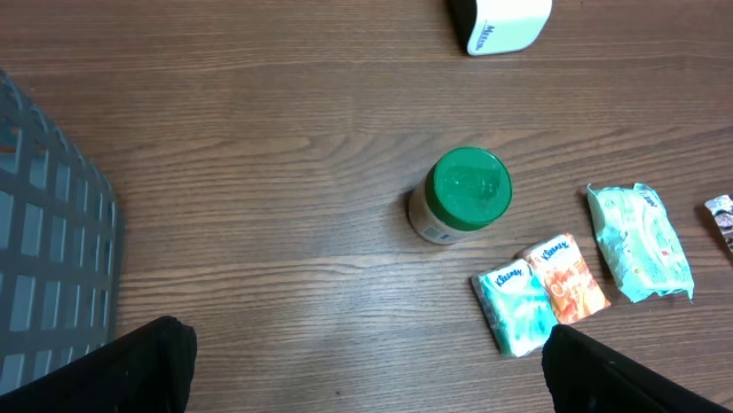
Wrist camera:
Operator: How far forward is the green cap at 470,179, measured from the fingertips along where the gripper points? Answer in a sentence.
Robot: The fingertips would come level with the green cap at 470,179 after a forward move of 20.2 cm.
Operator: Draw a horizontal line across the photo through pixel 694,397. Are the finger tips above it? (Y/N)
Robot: Y.
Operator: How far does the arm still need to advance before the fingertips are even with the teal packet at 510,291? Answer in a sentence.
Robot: Counting only the direction the gripper points, the teal packet at 510,291 is ahead of the jaw tips by 19.1 cm.
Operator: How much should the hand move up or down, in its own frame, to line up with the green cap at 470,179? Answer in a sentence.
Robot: The TCP, moving up or down in gripper coordinates to center on the green cap at 470,179, needs to go 3.7 cm down.
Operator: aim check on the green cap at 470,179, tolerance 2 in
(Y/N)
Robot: N.
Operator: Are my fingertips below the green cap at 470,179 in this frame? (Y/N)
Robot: Y.
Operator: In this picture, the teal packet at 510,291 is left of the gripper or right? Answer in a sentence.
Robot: For alignment with the teal packet at 510,291, the direction of travel is right.
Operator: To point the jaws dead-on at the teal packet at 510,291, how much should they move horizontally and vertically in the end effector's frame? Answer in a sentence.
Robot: The alignment correction needed for the teal packet at 510,291 in the gripper's own frame is 12.6 cm right and 13.9 cm down.
